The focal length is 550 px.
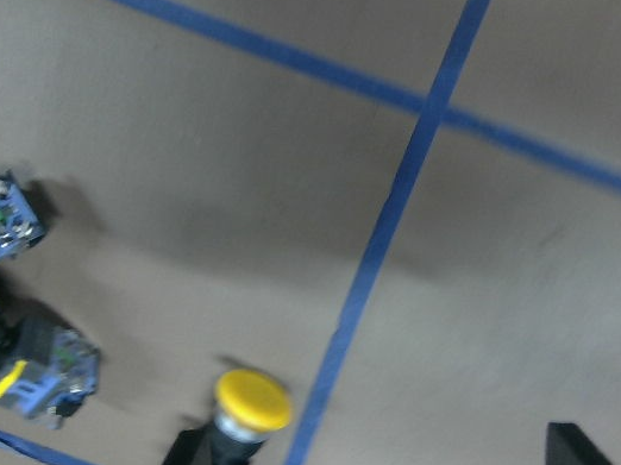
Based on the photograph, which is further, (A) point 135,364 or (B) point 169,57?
(A) point 135,364

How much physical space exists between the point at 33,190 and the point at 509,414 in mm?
256

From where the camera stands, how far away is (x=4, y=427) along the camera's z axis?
286 mm

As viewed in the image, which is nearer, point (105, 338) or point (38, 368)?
point (38, 368)

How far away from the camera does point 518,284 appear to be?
263 millimetres

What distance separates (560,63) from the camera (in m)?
0.244

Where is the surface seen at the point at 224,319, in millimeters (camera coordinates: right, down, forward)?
(-42, 43, 271)

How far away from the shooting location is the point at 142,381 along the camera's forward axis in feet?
0.912

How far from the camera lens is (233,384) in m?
0.270

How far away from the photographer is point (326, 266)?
264 mm

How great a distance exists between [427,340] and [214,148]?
0.138 metres

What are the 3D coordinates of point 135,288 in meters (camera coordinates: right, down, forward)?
(-0.085, 0.027, 0.270)

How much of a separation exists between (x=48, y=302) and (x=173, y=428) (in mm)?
88

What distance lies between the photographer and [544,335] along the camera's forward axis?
0.268 metres

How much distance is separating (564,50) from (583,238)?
8.7cm

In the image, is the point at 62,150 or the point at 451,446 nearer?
the point at 62,150

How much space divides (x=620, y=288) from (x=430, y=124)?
0.123 meters

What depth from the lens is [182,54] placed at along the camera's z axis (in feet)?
0.822

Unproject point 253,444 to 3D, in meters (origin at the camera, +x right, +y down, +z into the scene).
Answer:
(-0.028, 0.103, 0.269)

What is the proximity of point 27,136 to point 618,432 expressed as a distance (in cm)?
32.3

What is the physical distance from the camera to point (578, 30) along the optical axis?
242 mm
